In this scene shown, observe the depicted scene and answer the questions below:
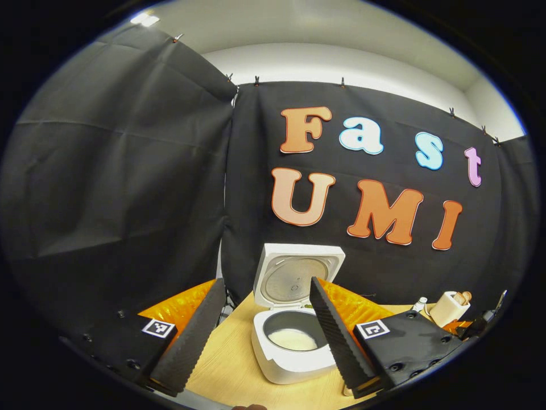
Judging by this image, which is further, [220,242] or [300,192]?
[220,242]

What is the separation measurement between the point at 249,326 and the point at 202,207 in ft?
2.390

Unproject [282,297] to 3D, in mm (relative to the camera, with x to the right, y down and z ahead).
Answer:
(34, 342, 524)

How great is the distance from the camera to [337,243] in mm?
914

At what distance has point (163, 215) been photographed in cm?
67.9

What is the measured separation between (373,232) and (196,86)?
130.1cm

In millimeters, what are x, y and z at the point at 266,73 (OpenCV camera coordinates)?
(-42, -1204, 1107)

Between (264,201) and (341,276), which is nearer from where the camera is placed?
(341,276)

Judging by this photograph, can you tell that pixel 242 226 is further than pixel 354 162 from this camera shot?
Yes

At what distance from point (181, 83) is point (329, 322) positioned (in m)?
1.034

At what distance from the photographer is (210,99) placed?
896 millimetres

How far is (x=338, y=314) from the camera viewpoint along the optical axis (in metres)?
0.089

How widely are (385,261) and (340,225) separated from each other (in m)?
0.336

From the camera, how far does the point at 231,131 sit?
1169mm

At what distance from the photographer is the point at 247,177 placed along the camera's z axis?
1.163 m

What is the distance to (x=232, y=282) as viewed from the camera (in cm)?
125.5

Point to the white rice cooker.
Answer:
[290, 347]

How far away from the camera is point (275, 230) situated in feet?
3.506

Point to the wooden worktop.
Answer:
[227, 376]
